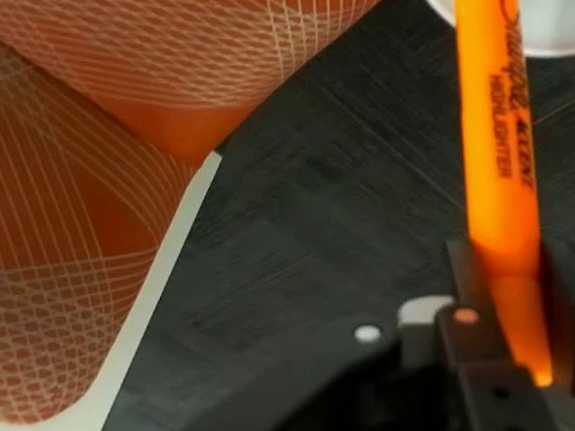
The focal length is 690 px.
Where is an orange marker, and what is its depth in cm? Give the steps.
Location: (493, 85)
Opposite edges: (465, 173), (533, 167)
Span in pixels = sqrt((533 - 465)^2 + (173 - 167)^2) = 68 px
True span ≈ 1.6 cm
Depth = focal length * true span / span in pixels = 690 * 1.6 / 68 = 16.2 cm
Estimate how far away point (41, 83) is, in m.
0.770
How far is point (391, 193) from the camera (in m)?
1.497
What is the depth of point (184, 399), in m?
2.381
